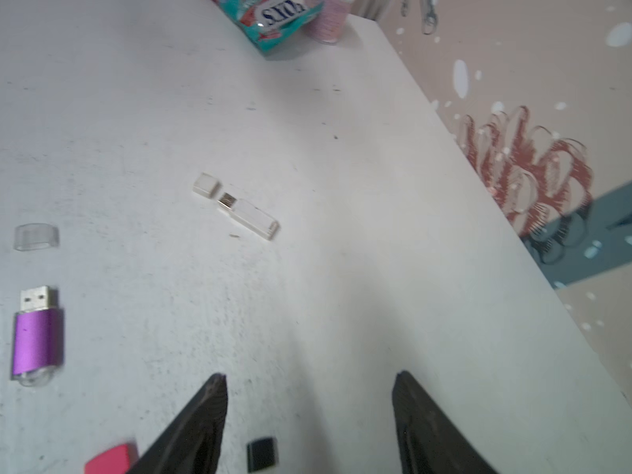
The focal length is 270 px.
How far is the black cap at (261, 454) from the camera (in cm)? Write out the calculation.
Physical span ≈ 1.9 cm
Edges: (247, 456), (277, 453)
Apparent span = √((277 - 247)² + (456 - 453)²) = 30 px
Distance = focal length × physical span / apparent span = 270 × 1.9 / 30 = 17.1 cm
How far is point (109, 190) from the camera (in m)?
0.207
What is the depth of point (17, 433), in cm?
13.6
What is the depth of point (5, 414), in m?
0.138
